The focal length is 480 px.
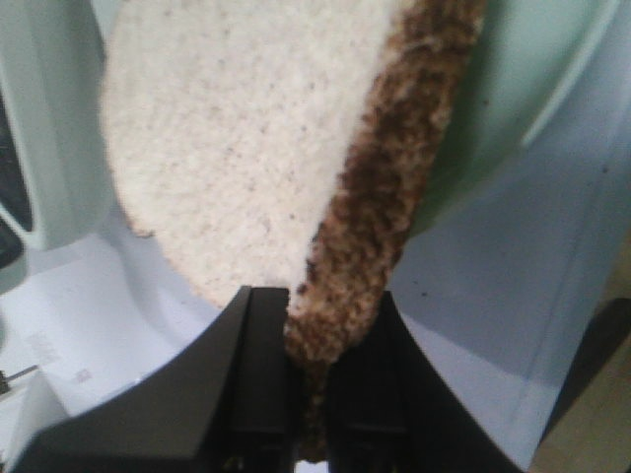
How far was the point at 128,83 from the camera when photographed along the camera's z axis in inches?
6.49

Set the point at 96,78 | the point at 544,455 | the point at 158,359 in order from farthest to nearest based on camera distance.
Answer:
the point at 158,359 > the point at 96,78 > the point at 544,455

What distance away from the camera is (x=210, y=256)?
0.529ft

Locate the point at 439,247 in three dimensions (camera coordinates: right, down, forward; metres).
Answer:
(0.033, 0.009, 0.131)

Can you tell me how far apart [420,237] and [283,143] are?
0.151ft

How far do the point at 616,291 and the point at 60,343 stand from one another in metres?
0.55

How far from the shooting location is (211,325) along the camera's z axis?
93mm

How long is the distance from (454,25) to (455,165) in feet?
0.14

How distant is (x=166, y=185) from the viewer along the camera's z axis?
0.17 meters

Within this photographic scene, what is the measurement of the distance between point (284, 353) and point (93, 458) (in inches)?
1.49

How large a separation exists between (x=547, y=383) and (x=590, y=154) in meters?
0.06

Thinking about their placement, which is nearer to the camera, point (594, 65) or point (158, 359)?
point (594, 65)

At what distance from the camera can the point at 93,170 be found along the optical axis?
218 mm

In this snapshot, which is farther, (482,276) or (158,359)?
(158,359)

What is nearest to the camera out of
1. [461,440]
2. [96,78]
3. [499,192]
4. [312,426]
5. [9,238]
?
[461,440]

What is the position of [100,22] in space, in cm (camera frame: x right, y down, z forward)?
(-7.8, -7.0, 17.6)

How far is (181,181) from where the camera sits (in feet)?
0.53

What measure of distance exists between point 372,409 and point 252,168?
8.0 cm

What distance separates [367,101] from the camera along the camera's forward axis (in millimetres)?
75

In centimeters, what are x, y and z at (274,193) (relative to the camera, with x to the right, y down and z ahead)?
(-1.2, -0.6, 13.4)

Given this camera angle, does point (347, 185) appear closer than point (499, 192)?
Yes

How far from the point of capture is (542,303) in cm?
11.6

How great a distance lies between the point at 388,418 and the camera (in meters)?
0.07
